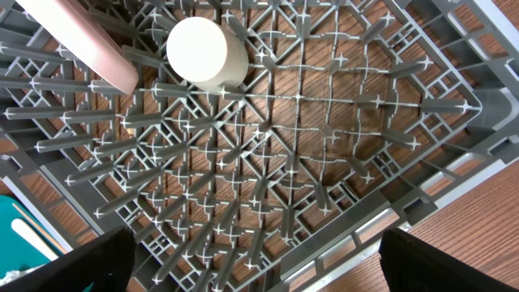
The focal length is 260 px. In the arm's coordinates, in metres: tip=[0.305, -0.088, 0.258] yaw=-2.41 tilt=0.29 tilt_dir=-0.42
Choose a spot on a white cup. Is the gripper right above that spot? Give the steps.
White cup: at (206, 52)
Spot straight below the gripper: (282, 140)
Error right in the image ≈ -0.067 m
Error up in the image ≈ 0.093 m
Image right, in the arm's axes = (cos(yaw), sin(yaw)) = (cos(-2.41), sin(-2.41)) = (-0.744, -0.668)
Image up, in the arm's axes = (-sin(yaw), cos(yaw)) = (0.668, -0.744)
Move = error right × image right + error up × image up = -0.067 × (-0.744, -0.668) + 0.093 × (0.668, -0.744) = (0.112, -0.024) m
Target = tip + move = (0.305, -0.088) + (0.112, -0.024) = (0.417, -0.112) m
Distance to move = √(0.112² + (-0.024)²) = 0.115 m
Lined up (within 0.02 m)? 0.115 ≥ 0.02, so no
